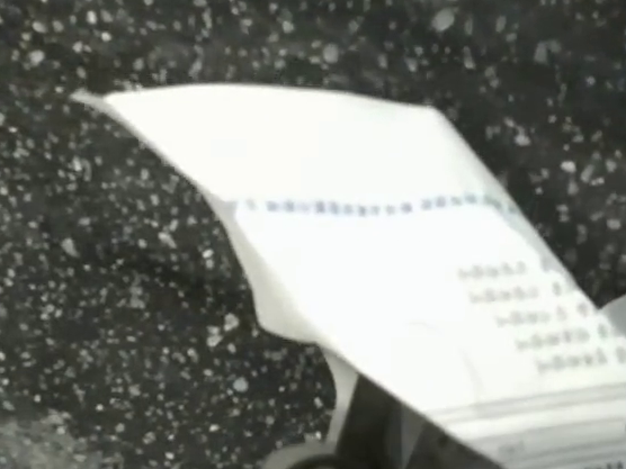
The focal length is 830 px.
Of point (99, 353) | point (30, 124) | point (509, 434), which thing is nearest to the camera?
point (509, 434)

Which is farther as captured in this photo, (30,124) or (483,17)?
(30,124)

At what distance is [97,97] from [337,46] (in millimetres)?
52

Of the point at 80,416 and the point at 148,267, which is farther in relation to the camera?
the point at 80,416

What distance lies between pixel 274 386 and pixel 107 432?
0.167ft

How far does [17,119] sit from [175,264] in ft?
0.140

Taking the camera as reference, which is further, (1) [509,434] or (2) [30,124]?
(2) [30,124]

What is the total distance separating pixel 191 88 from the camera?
164 mm

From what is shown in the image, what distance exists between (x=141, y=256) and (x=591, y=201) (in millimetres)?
98

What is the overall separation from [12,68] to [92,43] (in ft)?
0.065

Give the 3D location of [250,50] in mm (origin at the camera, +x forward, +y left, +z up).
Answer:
(159, 11, 34)

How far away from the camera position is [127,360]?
0.669 ft

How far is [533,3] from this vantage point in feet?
0.450

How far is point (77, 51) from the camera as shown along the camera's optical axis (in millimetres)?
173

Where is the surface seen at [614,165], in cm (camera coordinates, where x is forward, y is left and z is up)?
(14.3, -5.4, 1.3)

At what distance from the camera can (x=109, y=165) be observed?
0.182 meters

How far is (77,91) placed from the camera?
0.177m

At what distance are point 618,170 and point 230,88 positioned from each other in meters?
0.074

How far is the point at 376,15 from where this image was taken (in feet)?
0.484

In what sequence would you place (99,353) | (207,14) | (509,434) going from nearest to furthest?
1. (509,434)
2. (207,14)
3. (99,353)

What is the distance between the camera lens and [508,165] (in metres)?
0.151

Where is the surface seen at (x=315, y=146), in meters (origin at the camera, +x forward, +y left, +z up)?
(0.151, -0.001, 0.016)

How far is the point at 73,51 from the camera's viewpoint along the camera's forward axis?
17.3 cm
